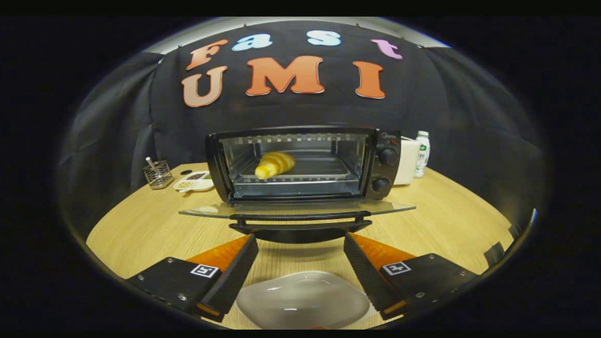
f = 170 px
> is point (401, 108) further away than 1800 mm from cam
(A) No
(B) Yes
A
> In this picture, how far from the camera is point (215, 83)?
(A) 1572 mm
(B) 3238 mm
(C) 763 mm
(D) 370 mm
C
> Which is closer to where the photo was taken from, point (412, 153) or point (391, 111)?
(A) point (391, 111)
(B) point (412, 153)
B
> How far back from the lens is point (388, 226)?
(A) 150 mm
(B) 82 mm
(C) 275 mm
C
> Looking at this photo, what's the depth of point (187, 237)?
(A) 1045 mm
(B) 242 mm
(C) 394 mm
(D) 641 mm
B
